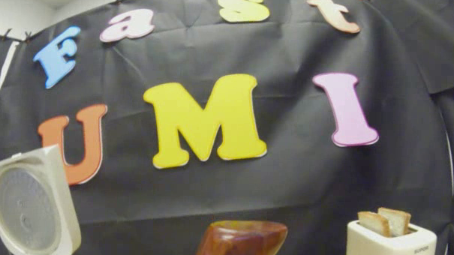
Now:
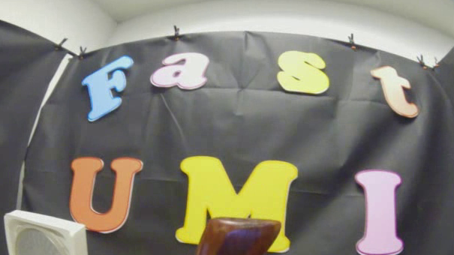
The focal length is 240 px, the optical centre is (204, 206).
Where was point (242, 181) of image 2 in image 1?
[206, 97]
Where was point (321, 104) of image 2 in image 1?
[266, 28]
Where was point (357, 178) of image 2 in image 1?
[315, 81]
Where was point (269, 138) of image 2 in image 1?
[222, 59]
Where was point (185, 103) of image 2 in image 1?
[138, 48]
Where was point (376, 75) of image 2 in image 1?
[312, 3]
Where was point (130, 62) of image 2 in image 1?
[77, 30]
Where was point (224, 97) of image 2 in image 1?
[173, 36]
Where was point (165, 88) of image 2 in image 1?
[115, 41]
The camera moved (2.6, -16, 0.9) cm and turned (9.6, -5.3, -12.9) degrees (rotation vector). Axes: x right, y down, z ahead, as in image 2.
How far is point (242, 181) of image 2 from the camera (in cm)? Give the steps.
Match in image 1: (206, 97)
Lens distortion: too large to triangulate
Depth by eye ~ 73.9 cm
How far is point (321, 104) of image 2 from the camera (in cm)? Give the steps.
Match in image 1: (266, 28)
Lens distortion: too large to triangulate
Depth by eye ~ 70.3 cm
